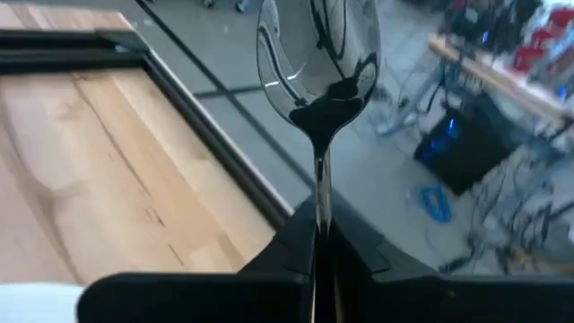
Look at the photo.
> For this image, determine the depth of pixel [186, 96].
42.8 cm
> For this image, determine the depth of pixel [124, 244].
26.7 cm
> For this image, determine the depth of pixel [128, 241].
27.0 cm
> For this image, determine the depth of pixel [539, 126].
192.3 cm
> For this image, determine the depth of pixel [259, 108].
199.6 cm
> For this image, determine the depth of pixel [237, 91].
202.3 cm
